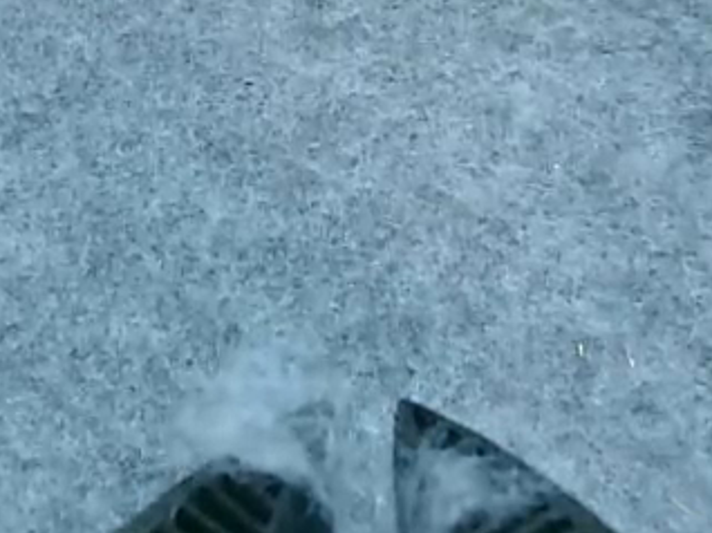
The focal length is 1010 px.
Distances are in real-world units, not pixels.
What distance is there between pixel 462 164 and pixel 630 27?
4.4 centimetres

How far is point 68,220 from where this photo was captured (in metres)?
0.196

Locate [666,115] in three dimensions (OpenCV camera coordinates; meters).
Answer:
(0.058, -0.028, 0.188)

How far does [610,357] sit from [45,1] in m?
0.140

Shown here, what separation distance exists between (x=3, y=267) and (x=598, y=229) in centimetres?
11.1

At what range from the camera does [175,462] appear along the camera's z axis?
17.4 centimetres

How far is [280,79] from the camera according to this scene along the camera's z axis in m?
0.203

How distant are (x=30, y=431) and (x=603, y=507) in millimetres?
99

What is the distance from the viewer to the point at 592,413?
16.7cm

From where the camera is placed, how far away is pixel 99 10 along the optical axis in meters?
0.216

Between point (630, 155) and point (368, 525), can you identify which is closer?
point (368, 525)

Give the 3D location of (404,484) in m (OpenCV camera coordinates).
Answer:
(0.006, 0.025, 0.118)

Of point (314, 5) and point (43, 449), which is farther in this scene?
point (314, 5)

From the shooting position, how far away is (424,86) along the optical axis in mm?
198

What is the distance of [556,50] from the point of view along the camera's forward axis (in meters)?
0.197

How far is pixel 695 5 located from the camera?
19.6 centimetres

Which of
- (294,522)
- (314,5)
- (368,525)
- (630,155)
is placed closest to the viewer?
(294,522)

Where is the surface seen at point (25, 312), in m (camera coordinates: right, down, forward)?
(-0.061, 0.008, 0.189)

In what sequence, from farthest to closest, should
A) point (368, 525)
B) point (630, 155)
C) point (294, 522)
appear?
point (630, 155), point (368, 525), point (294, 522)

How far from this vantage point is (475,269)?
18.1 centimetres

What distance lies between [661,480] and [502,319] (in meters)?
0.037

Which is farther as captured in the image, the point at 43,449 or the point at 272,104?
the point at 272,104

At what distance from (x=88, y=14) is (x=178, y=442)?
9.7cm
